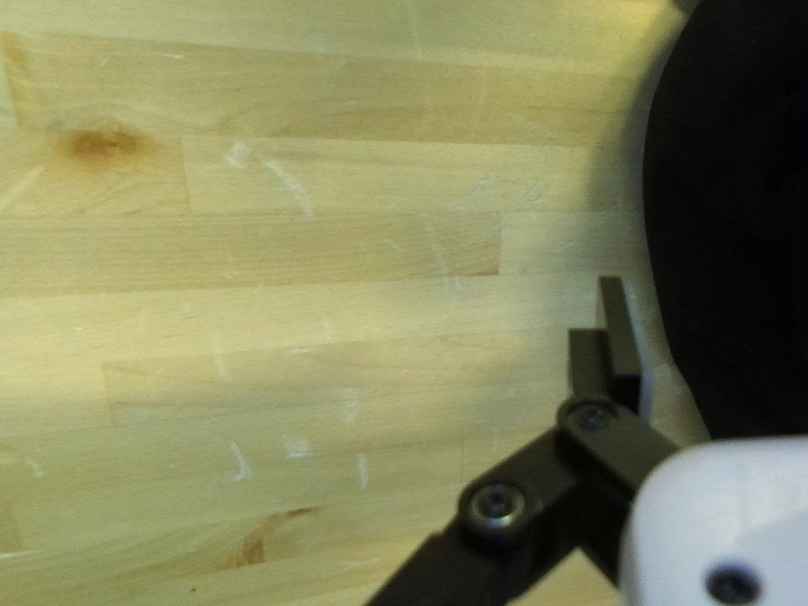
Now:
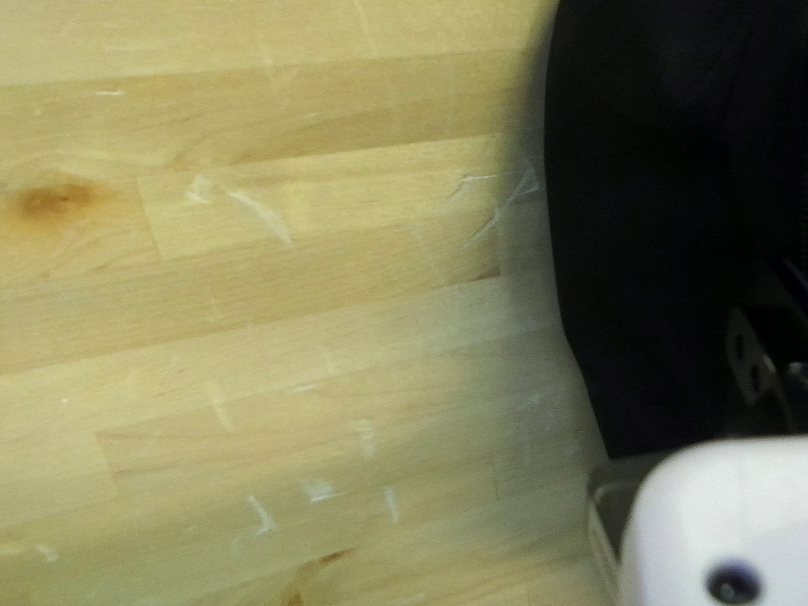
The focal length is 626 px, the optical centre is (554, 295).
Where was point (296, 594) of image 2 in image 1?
[258, 542]
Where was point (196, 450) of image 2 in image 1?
[190, 393]
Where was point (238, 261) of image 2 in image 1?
[261, 225]
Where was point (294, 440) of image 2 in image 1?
[283, 398]
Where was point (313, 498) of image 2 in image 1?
[291, 454]
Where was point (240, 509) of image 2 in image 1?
[221, 454]
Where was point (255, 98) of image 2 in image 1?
[303, 80]
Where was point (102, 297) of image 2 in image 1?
[130, 239]
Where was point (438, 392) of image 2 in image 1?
[423, 373]
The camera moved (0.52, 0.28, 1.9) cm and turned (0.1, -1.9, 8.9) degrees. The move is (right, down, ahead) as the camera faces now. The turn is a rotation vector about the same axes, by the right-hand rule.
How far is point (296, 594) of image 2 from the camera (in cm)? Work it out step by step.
Same point in image 1: (258, 542)
Lens distortion: small
Corrected for the turn = (258, 542) rotated by (-0.1, 1.9, -8.9) degrees = (324, 581)
Shift in x = 324 - 296 = 28 px
Pixels from centre = 324 - 554 = -230 px
Depth = (focal length × move right - pixels from centre × move ahead) / shift = (626 × 0.52 - (-230) × 1.9) / 28 = (325.52 - (-437)) / 28 = 762.52 / 28 = 27.2 cm
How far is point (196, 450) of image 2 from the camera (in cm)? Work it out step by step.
Same point in image 1: (190, 393)
Lens distortion: small
Corrected for the turn = (190, 393) rotated by (-0.1, 1.9, -8.9) degrees = (236, 445)
Shift in x = 236 - 196 = 40 px
Pixels from centre = 236 - 554 = -318 px
Depth = (focal length × move right - pixels from centre × move ahead) / shift = (626 × 0.52 - (-318) × 1.9) / 40 = (325.52 - (-604.2)) / 40 = 929.72 / 40 = 23.2 cm
